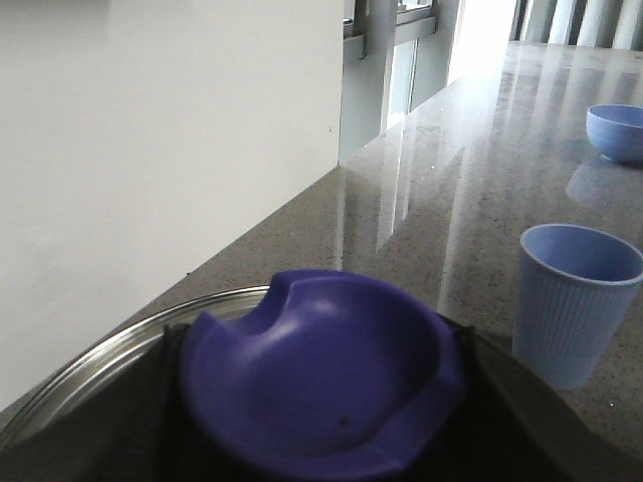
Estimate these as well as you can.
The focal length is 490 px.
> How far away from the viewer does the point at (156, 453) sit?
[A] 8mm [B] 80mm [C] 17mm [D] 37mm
[B] 80mm
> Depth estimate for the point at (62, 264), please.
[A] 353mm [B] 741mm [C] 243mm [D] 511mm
[A] 353mm
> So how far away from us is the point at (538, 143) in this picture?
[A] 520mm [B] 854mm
[B] 854mm
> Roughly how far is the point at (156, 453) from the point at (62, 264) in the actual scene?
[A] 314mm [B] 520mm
[A] 314mm
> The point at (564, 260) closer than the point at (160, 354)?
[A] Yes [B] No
[B] No
